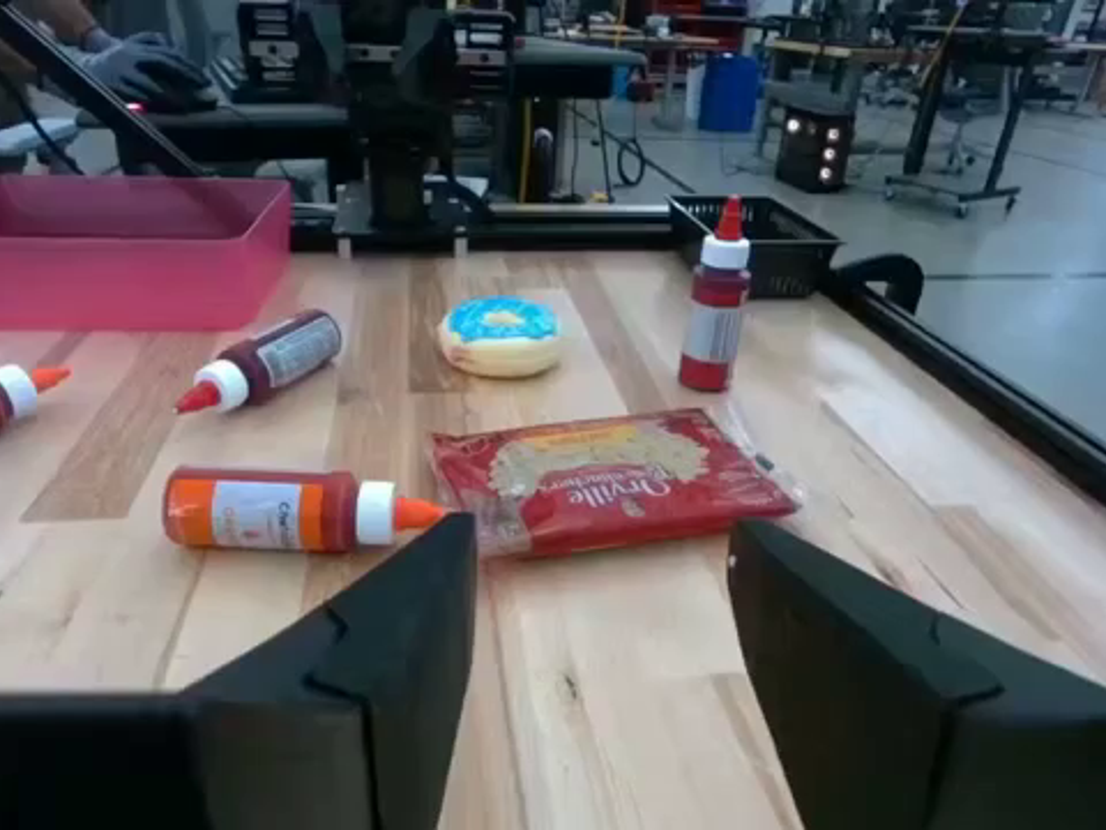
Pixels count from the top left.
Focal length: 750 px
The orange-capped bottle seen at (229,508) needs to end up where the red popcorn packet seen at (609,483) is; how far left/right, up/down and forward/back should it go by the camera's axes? Right 0.164 metres, then up 0.007 metres, then forward 0.046 metres.
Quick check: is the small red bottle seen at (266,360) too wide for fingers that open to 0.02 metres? Yep.
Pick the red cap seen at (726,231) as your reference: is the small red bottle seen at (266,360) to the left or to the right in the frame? Left.
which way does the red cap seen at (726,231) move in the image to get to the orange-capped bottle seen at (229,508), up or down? Down.
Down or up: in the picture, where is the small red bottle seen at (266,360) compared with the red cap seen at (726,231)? Down.
